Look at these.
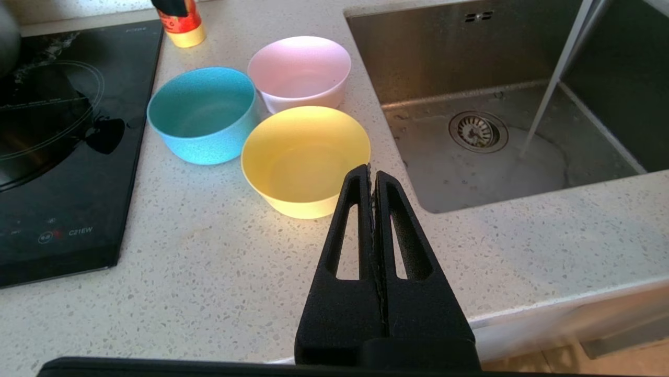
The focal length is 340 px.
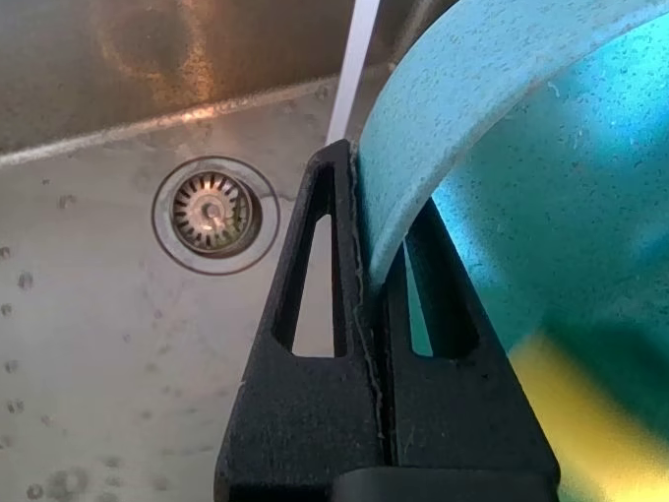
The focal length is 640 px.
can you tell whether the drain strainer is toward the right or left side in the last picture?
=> left
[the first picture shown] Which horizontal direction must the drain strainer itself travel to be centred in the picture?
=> left
